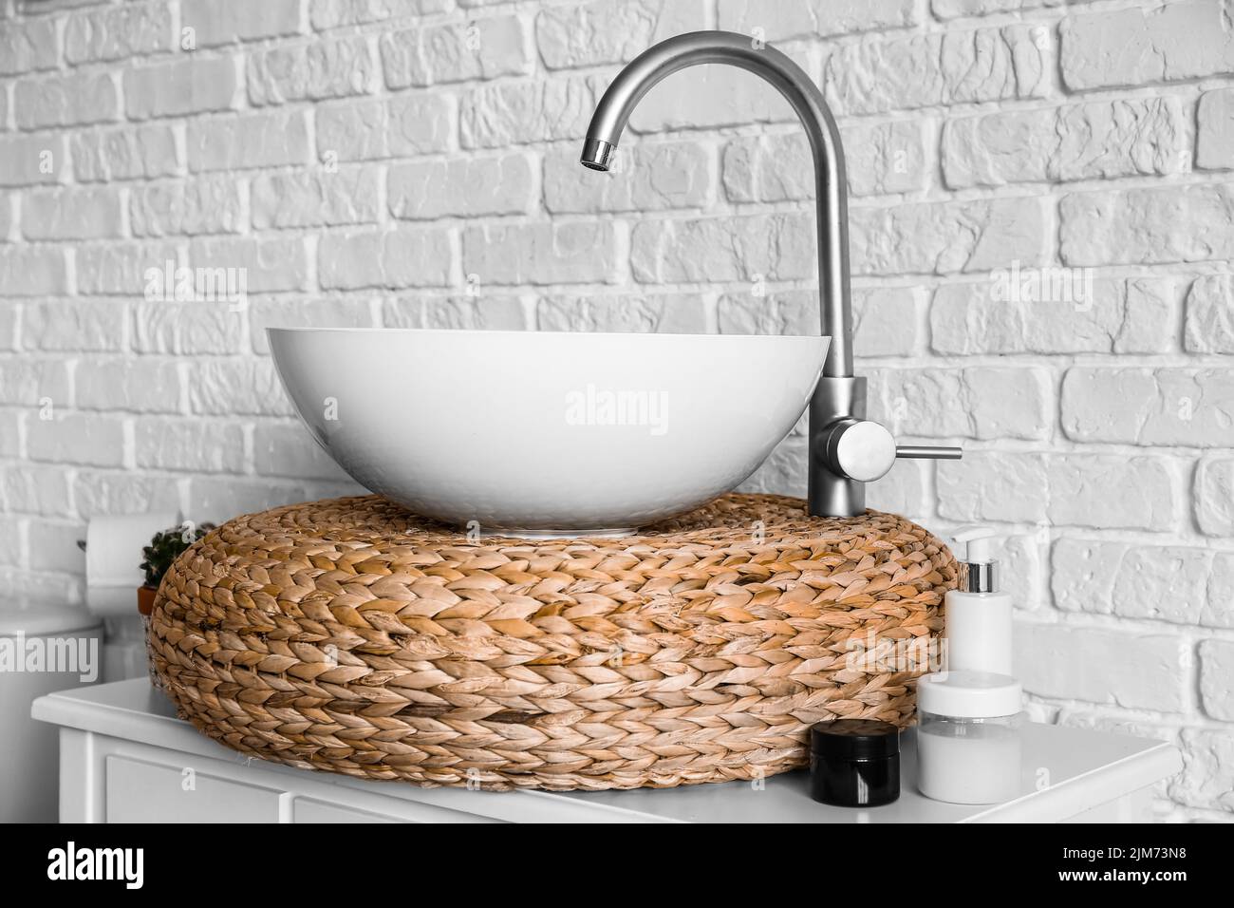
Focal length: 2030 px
Q: From this vantage point, how far off is the soap dispenser?
A: approximately 1.44 m
Q: How far away does the woven wicker pouf sit from the point where this was shot?
A: approximately 1.34 m
Q: Let's figure out how wide the soap dispenser is.
A: approximately 0.05 m
Q: What's the actual width across the cosmetic jar with black lid?
A: approximately 0.06 m
Q: Real size comparison: the white countertop versus the woven wicker pouf. Which is bigger?
A: the white countertop
